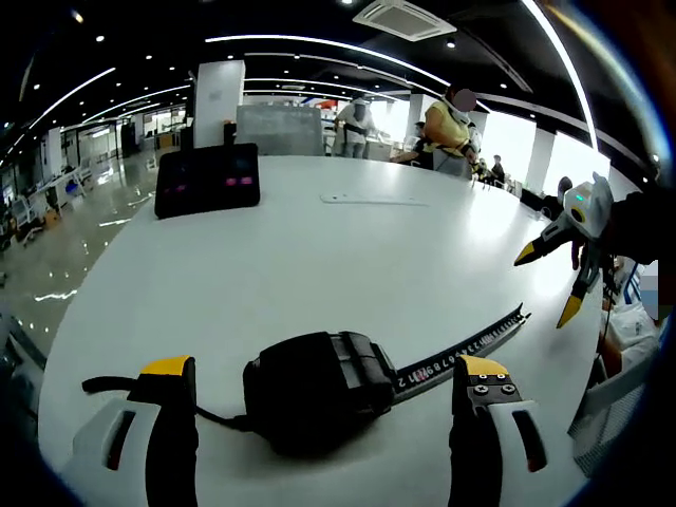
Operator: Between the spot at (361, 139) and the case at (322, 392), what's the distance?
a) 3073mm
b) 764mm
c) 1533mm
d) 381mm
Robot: a)
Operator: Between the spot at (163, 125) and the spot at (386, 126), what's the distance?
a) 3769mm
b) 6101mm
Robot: b)
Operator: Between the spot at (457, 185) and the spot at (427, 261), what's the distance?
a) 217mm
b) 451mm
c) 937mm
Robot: c)
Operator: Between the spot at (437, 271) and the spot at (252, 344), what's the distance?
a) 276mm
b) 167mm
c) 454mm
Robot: a)
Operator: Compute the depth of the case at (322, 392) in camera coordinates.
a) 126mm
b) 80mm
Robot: b)
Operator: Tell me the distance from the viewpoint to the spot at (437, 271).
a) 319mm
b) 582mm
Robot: a)
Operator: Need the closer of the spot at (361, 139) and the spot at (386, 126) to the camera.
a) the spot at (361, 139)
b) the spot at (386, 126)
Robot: a)
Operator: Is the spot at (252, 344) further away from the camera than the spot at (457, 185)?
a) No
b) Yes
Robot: a)
